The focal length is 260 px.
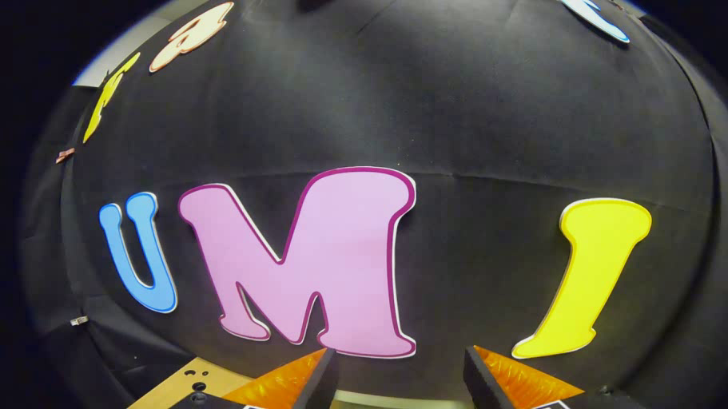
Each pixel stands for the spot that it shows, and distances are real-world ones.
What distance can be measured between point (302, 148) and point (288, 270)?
6.65 inches

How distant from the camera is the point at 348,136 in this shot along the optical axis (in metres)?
0.265

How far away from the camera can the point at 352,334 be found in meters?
0.311

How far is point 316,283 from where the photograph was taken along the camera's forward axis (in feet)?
0.990

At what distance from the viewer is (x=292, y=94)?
0.270m

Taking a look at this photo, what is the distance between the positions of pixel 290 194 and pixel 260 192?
0.143 feet

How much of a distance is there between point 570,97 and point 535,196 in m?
0.149

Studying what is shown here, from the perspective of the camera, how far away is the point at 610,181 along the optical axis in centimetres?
19.7

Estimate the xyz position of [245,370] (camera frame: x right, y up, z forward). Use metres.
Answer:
(-0.317, -0.440, 0.460)

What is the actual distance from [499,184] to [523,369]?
7.95 inches

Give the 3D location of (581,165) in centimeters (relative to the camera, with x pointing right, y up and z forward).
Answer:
(23.5, 6.3, 20.7)

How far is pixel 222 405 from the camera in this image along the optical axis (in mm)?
54

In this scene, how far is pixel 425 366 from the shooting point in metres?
0.308

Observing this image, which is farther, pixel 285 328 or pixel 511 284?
pixel 285 328

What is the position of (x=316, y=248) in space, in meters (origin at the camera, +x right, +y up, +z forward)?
(-0.055, -0.056, 0.291)

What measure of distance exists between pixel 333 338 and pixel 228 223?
235 millimetres

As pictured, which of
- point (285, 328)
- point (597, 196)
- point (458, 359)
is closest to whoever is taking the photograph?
point (597, 196)

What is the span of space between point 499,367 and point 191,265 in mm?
453

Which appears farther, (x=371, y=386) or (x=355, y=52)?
(x=371, y=386)

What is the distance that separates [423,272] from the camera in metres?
0.271

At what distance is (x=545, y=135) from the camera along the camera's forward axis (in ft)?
0.703

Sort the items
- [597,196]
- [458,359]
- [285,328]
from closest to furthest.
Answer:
[597,196], [458,359], [285,328]
